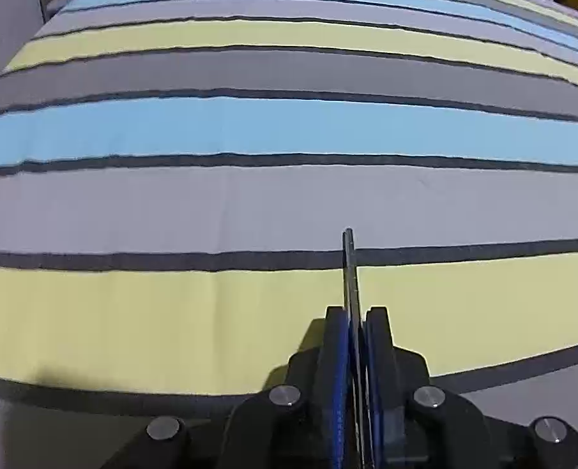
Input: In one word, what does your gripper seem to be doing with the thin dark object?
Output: Holding
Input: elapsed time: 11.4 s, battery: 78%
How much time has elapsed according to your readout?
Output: The elapsed time is 11.4 seconds.
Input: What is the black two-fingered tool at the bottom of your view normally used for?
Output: Gripping and holding objects
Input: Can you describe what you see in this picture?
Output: A black gripper holds a thin dark object upright in front of a surface covered with fabric in yellow, grey and blue stripes separated by dark lines.
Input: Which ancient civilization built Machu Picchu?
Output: Machu Picchu was built by the Inca.
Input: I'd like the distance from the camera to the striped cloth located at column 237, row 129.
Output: 185 millimetres.
